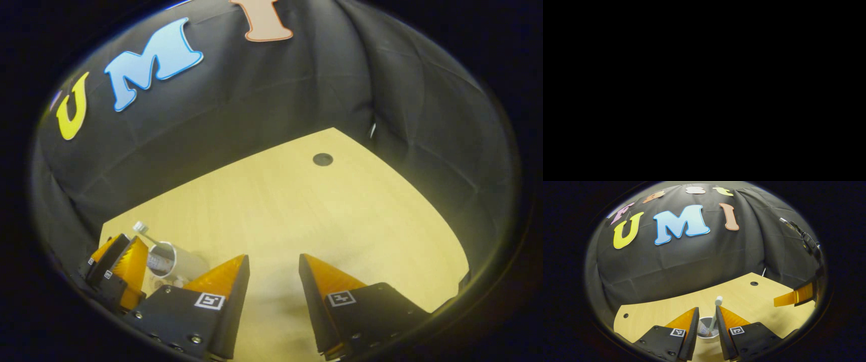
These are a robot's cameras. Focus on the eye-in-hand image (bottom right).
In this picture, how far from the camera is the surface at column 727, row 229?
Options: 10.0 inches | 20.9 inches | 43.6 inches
20.9 inches
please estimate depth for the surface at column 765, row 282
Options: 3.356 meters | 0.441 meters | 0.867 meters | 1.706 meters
0.441 meters
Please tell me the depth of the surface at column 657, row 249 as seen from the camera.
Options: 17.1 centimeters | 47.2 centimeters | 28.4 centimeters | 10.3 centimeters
47.2 centimeters
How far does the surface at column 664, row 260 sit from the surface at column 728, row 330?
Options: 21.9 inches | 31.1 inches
21.9 inches
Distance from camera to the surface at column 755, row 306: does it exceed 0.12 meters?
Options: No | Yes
Yes
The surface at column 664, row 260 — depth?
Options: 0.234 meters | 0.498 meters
0.498 meters
